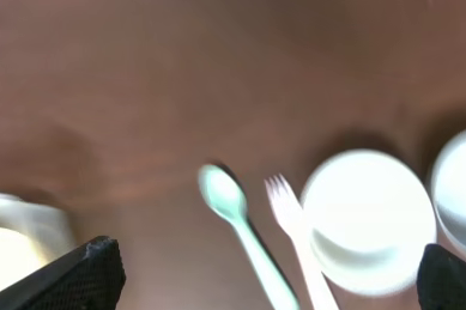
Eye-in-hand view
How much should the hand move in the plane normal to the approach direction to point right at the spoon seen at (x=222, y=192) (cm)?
4.4 centimeters to the left; 14.7 centimeters down
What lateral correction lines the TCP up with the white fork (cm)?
1.9 centimeters to the right
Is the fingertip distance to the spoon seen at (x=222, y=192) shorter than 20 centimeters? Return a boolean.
false
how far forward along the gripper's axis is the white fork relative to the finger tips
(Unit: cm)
25.4 centimeters
